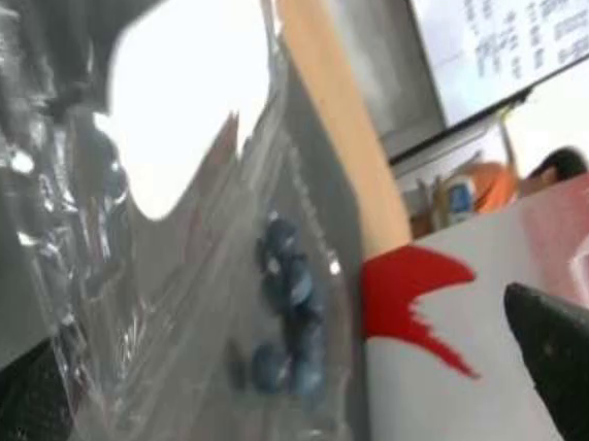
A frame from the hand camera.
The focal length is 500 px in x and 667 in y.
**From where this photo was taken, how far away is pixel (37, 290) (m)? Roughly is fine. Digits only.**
0.13

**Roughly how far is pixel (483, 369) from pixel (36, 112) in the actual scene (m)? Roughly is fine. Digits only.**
0.30

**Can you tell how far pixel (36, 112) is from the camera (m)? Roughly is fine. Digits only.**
0.15

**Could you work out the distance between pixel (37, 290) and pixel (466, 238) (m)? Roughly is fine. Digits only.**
0.36

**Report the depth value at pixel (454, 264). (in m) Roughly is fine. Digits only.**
0.42

